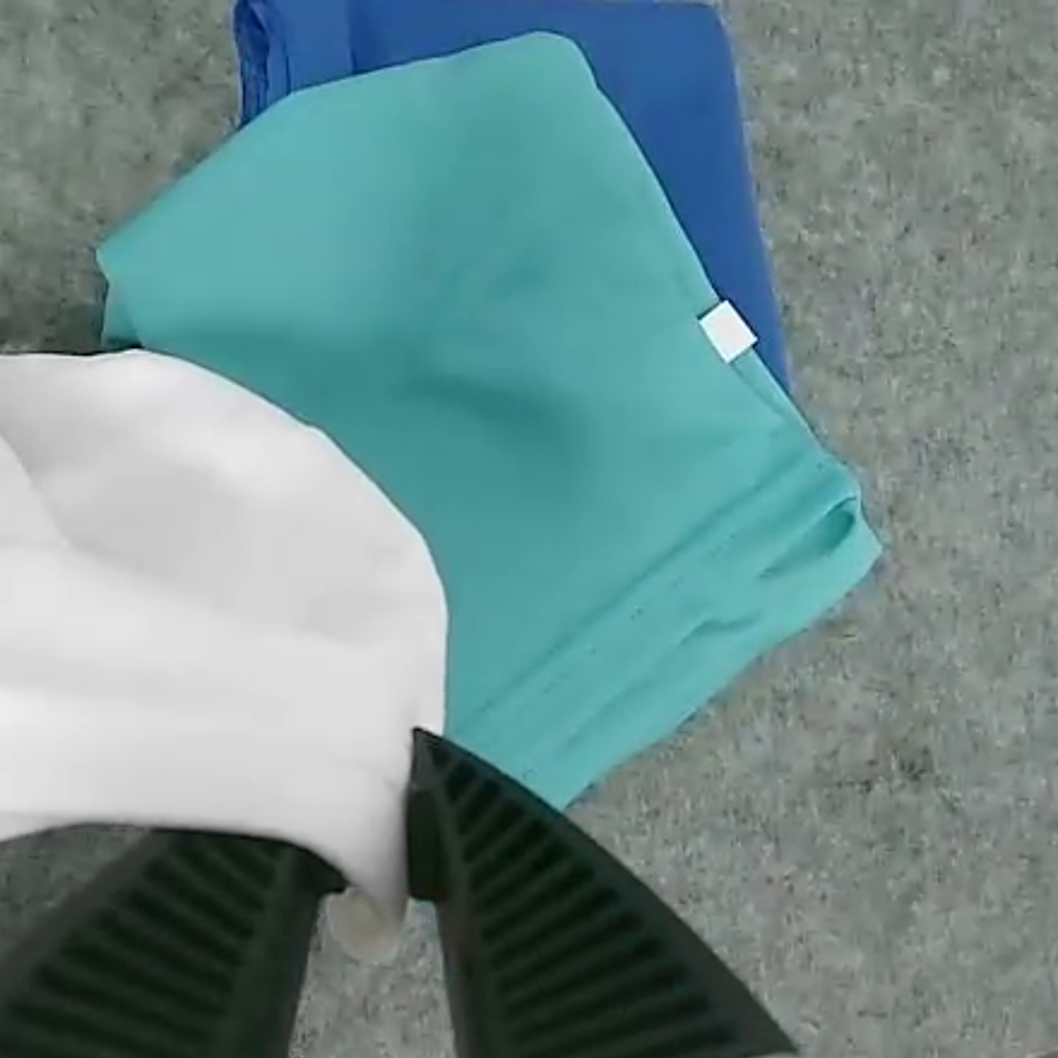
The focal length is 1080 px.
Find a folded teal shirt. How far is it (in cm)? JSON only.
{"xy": [515, 361], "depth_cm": 26.0}
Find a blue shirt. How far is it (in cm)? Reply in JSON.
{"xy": [638, 99], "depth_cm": 29.5}
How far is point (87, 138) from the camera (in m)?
0.27
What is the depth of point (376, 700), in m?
0.13
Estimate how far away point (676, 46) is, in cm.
30.2
